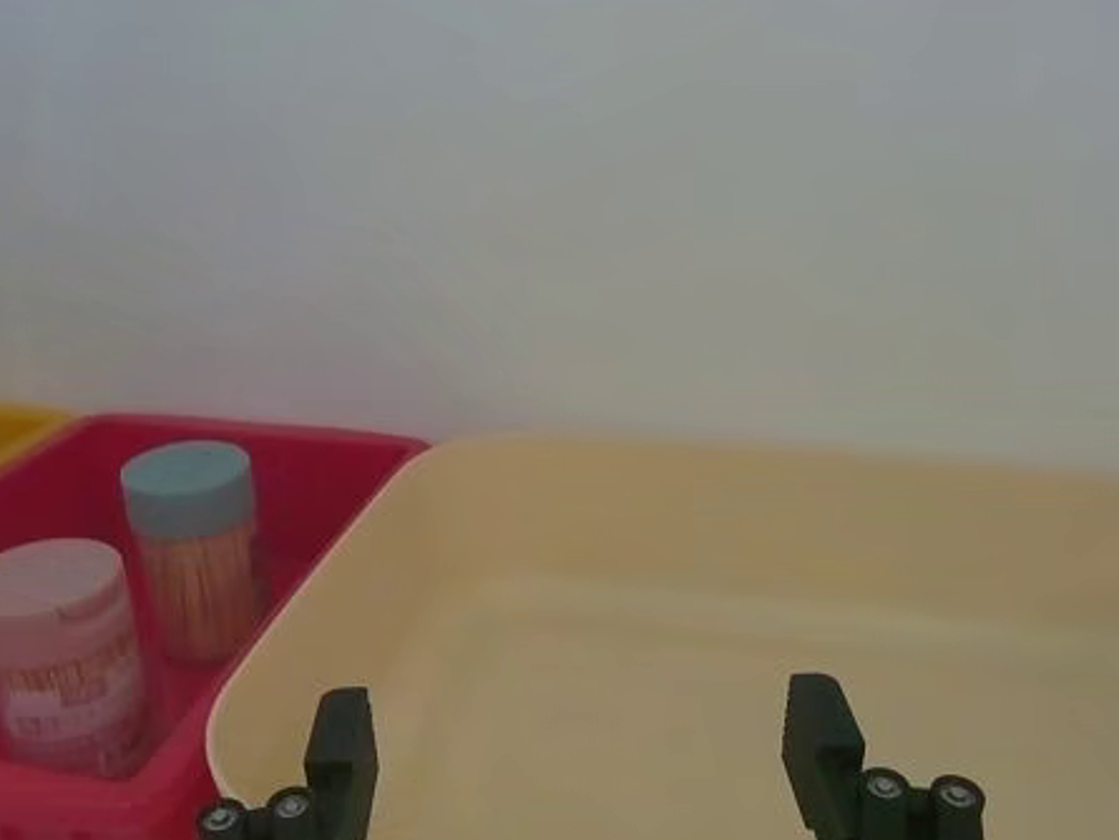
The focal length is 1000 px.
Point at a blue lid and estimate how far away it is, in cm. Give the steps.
Position in the image: (189, 491)
Opposite edges: (121, 489), (252, 489)
Size in pixels = 252 - 121 = 131 px
True size ≈ 4.8 cm
Distance = focal length × true size / size in pixels = 1000 × 4.8 / 131 = 36.6 cm
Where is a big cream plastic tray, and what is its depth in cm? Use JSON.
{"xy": [735, 469], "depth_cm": 42.4}
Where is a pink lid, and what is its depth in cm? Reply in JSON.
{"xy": [54, 650], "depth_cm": 30.6}
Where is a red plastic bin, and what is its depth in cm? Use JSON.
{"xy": [6, 833], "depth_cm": 26.0}
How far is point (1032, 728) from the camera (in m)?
0.378
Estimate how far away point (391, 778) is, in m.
0.354
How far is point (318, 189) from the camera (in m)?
0.430
